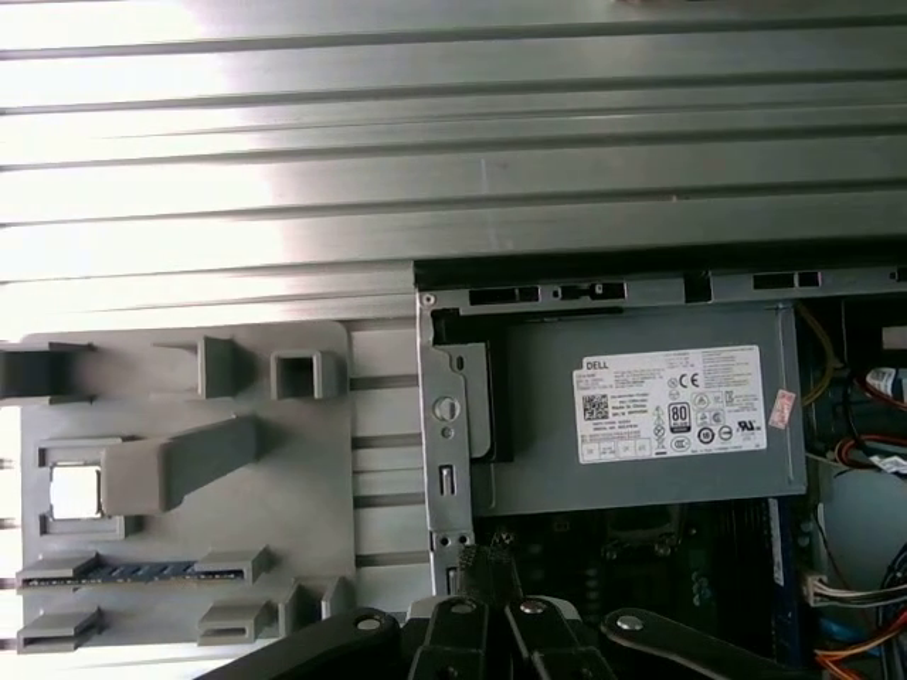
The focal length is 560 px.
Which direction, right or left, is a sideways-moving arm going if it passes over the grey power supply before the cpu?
left
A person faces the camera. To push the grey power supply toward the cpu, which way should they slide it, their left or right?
right
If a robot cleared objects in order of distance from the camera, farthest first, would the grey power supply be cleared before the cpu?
no
